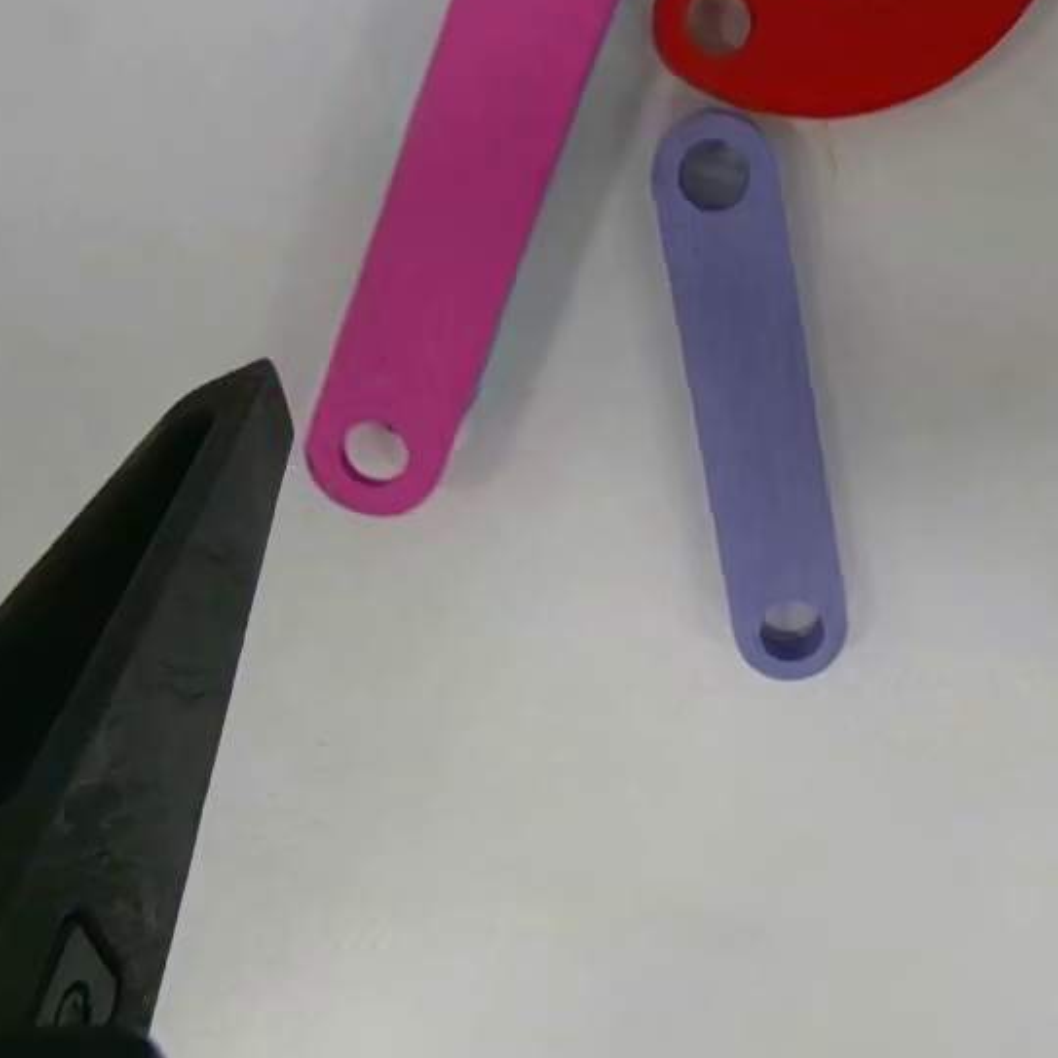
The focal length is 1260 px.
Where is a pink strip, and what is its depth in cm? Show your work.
Location: (439, 228)
Endpoints: (418, 101), (560, 149)
Size in the image = √((560 - 418)² + (149 - 101)²) = 150 px
Actual size ≈ 2.0 cm
Distance from the camera = focal length × actual size / size in the image = 1260 × 2.0 / 150 = 16.8 cm
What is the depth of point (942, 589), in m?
0.20
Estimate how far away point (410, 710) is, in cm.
20.5
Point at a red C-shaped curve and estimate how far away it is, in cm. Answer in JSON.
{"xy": [854, 43], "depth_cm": 17.1}
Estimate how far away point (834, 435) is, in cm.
19.4
